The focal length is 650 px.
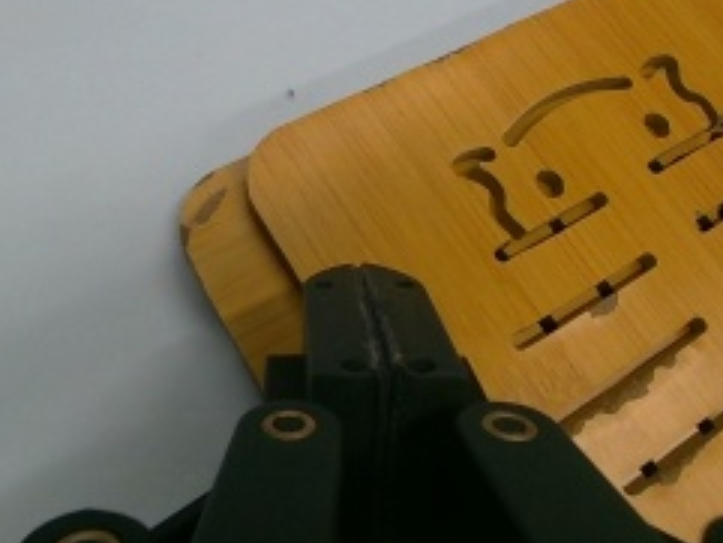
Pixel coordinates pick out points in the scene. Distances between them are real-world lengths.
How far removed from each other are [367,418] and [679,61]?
125 millimetres

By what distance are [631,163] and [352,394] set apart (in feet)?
0.311

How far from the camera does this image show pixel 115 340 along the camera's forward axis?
0.385 ft

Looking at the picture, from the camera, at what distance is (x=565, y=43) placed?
0.152 meters

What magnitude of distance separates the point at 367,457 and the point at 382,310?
0.021m

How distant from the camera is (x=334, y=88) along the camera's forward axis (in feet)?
0.485

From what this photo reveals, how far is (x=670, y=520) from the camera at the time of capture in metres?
0.115

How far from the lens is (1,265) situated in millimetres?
118

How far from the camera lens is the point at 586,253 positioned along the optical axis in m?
0.132

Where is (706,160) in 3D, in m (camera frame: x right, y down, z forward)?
(0.073, -0.024, 0.147)

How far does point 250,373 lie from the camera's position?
0.384ft

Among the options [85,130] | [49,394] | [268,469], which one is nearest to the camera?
[268,469]

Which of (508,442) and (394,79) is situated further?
(394,79)

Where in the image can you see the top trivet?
(625,217)

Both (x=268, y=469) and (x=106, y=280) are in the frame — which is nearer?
(x=268, y=469)

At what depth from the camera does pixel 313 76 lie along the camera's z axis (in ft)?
0.485

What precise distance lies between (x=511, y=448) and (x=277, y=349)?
0.056 metres

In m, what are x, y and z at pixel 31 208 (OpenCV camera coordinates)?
(-0.065, -0.012, 0.123)
